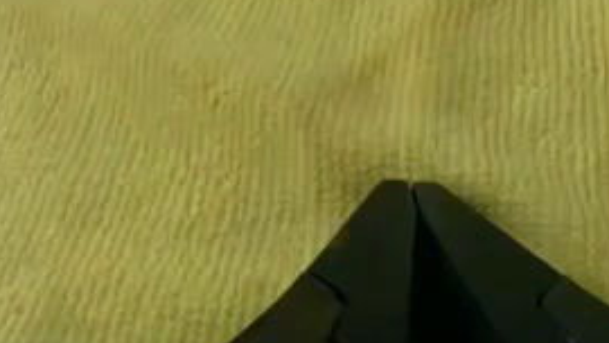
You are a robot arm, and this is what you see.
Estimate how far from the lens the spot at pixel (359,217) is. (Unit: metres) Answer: 0.091 metres
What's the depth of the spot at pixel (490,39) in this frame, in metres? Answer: 0.120 metres
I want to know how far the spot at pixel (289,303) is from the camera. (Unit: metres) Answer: 0.069 metres
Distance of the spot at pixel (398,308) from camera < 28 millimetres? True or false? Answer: False
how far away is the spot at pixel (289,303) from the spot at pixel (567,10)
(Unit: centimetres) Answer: 7.9 centimetres
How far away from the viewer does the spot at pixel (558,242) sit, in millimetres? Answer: 104 millimetres
